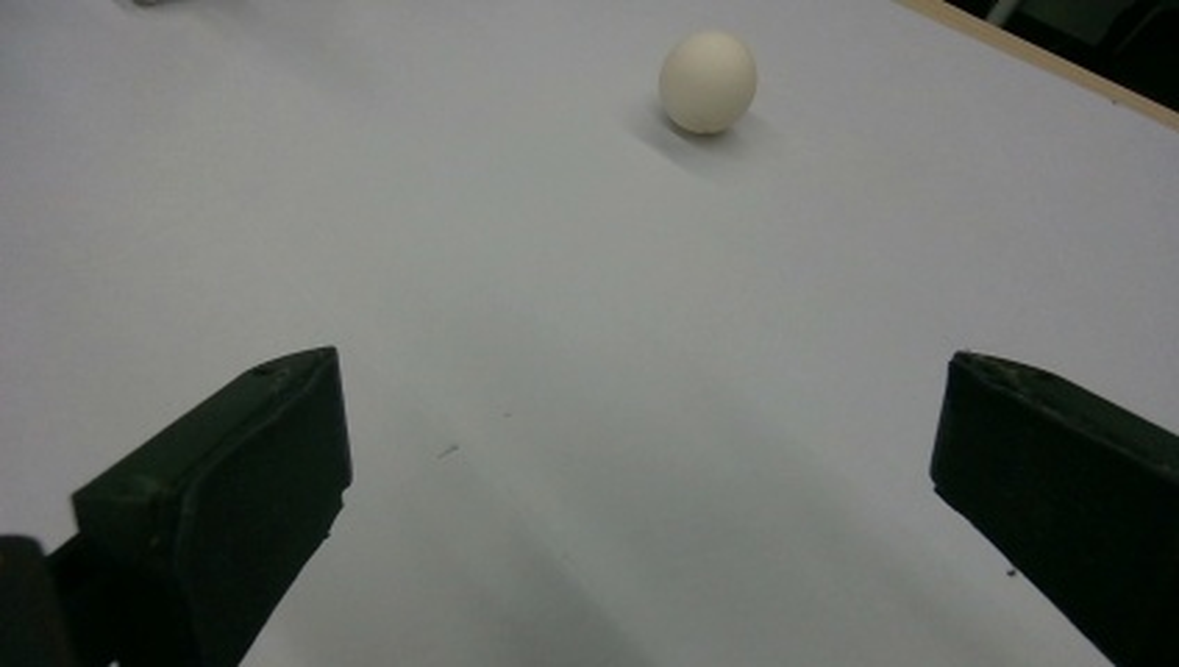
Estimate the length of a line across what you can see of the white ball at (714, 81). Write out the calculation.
Actual span ≈ 3.8 cm
Opposite edges: (660, 81), (754, 81)
Apparent span = 754 − 660 = 94 px
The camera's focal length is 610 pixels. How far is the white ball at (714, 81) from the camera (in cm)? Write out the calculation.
Depth = focal length × actual span / apparent span = 610 × 3.8 / 94 = 24.7 cm
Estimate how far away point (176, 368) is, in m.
0.170
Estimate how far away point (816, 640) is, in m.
0.151
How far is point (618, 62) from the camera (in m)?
0.289
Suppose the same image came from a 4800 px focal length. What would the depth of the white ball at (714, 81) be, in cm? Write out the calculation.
Depth = focal length × actual span / apparent span = 4800 × 3.8 / 94 = 194.0 cm
